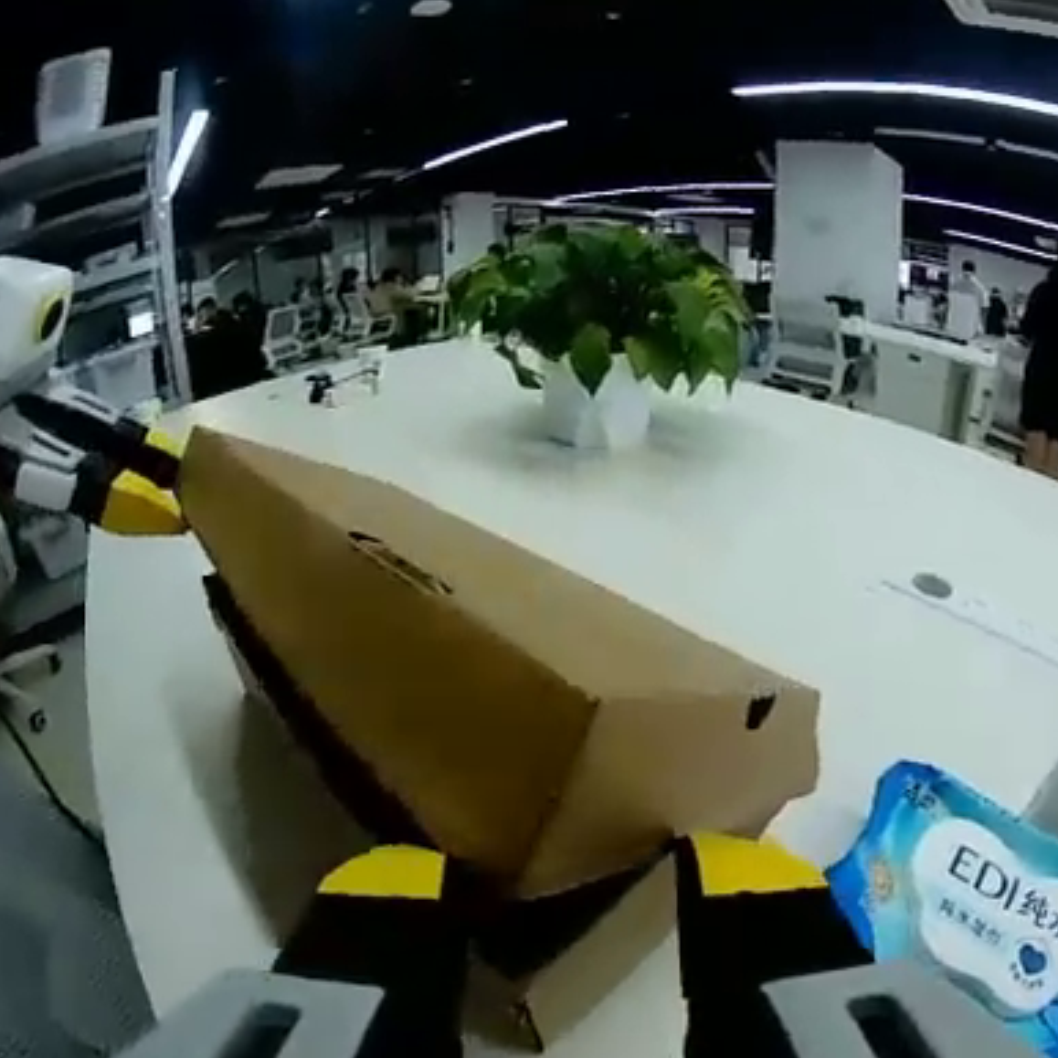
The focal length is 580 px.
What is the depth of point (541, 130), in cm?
429.9
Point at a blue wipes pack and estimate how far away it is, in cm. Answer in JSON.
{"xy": [946, 883], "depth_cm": 17.2}
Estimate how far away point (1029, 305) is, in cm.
169.5
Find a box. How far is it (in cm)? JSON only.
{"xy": [541, 719], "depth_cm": 8.8}
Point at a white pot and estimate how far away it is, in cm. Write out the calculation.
Pixel: (607, 420)
Endpoints: (544, 408), (647, 401)
Size in the image = sqrt((647 - 544)^2 + (408 - 401)^2) = 103 px
Actual size ≈ 13.5 cm
Distance from the camera = focal length * actual size / size in the image = 580 * 13.5 / 103 = 76.0 cm
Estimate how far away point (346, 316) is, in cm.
543.1
